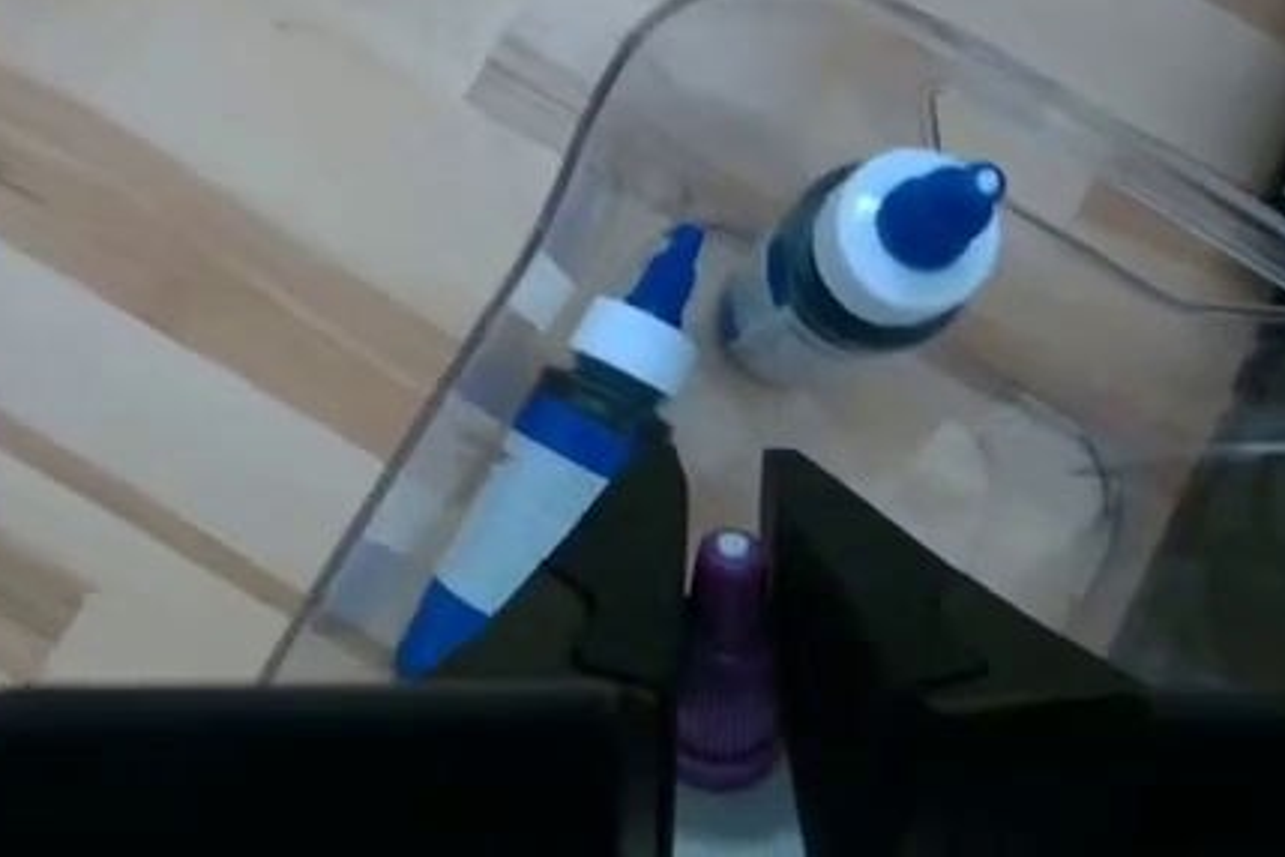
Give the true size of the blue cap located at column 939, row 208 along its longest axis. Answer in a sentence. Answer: Lengthwise, the blue cap located at column 939, row 208 comes in at around 2.0 cm.
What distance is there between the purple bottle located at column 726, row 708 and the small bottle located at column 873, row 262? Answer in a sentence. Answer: The purple bottle located at column 726, row 708 and the small bottle located at column 873, row 262 are 8.9 cm apart.
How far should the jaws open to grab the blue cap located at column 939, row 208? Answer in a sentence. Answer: The true width of the blue cap located at column 939, row 208 is 1.3 cm.
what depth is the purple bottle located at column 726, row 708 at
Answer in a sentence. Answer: From where the picture was taken, the purple bottle located at column 726, row 708 is about 8.7 cm away.
